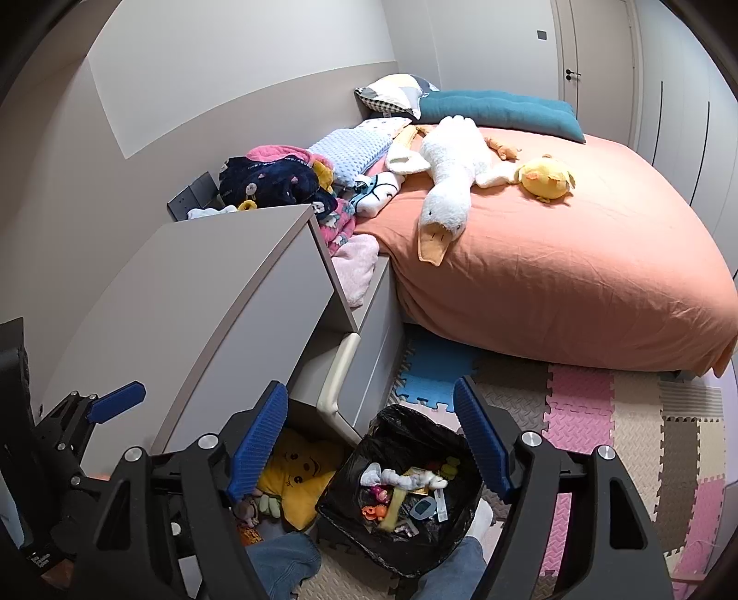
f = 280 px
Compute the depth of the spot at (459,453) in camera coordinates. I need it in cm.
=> The spot at (459,453) sits about 68.9 cm away.
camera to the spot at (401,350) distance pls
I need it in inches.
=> Roughly 41.9 in.
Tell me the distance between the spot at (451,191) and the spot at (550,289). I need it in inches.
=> Roughly 15.2 in in a straight line.
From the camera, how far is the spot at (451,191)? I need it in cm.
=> It's 71.9 cm away.
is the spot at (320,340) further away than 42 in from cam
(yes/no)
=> no
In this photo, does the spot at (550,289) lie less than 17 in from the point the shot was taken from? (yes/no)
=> no
